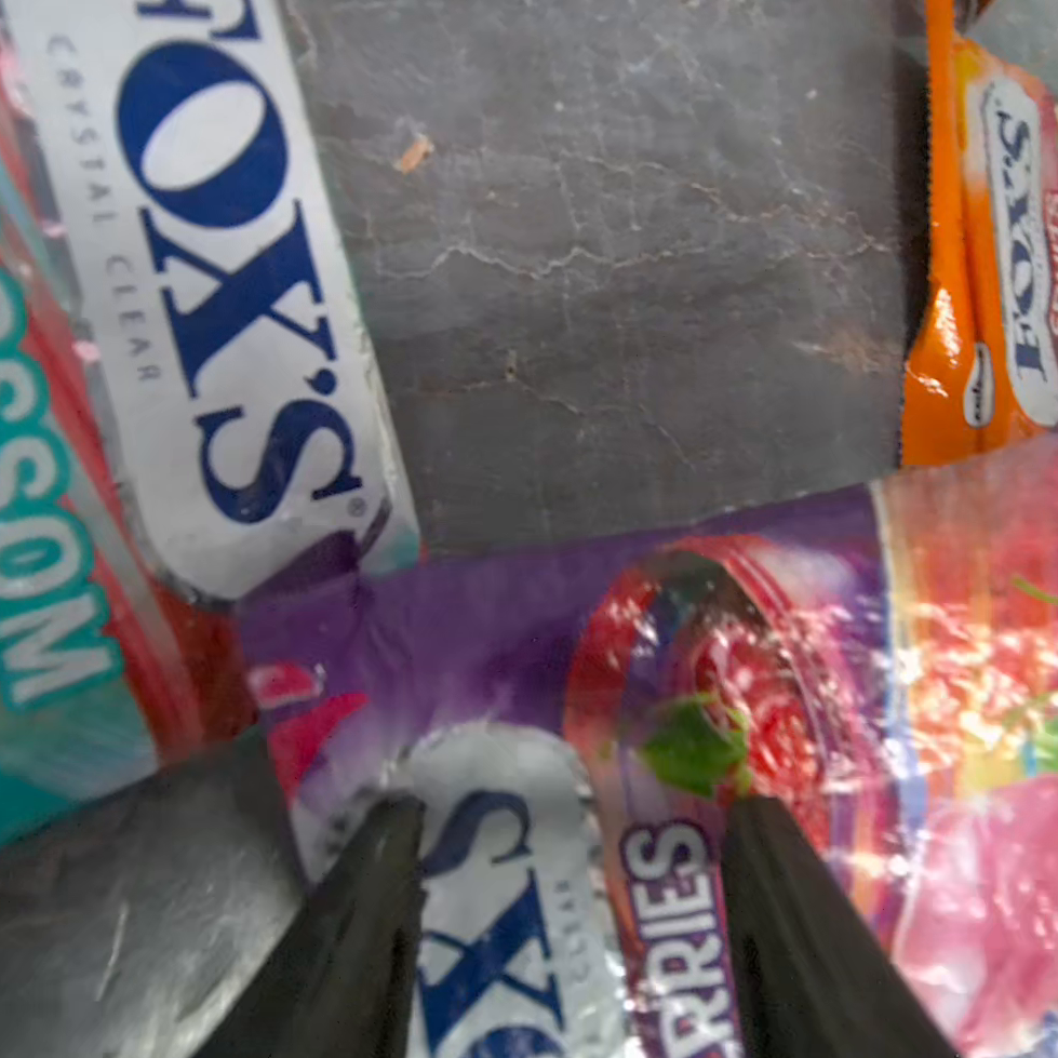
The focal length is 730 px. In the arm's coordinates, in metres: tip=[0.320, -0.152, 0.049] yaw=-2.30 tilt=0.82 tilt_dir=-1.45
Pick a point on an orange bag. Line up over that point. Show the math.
Orange bag: pixel (1045, 336)
Going straight down, the gripper lands at: (562, 846)
Offset right in the picture: about 0.196 m
Offset up in the picture: about 0.094 m
Picture right, in the arm's axes = (cos(yaw), sin(yaw)) = (cos(-2.30), sin(-2.30)) = (-0.666, -0.746)
Picture up, in the arm's axes = (-sin(yaw), cos(yaw)) = (0.746, -0.666)
Move = offset right * picture right + offset up * picture up = 0.196 * (-0.666, -0.746) + 0.094 * (0.746, -0.666) = (-0.060, -0.209) m
New position = tip + move = (0.320, -0.152) + (-0.060, -0.209) = (0.260, -0.361) m
Distance to move = sqrt((-0.060)^2 + (-0.209)^2) = 0.217 m
Lined up already (within 0.02 m)? 0.217 >= 0.02, so no
